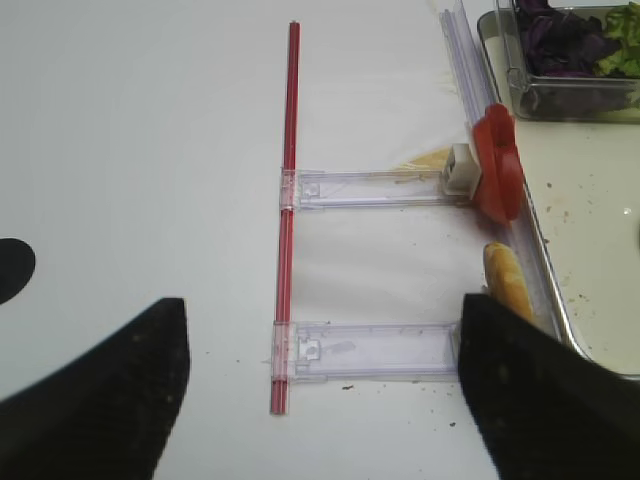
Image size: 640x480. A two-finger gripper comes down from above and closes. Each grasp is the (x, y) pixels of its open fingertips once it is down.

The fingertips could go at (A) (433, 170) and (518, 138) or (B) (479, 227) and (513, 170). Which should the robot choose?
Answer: A

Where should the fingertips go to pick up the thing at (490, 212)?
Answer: [[421, 172], [538, 162]]

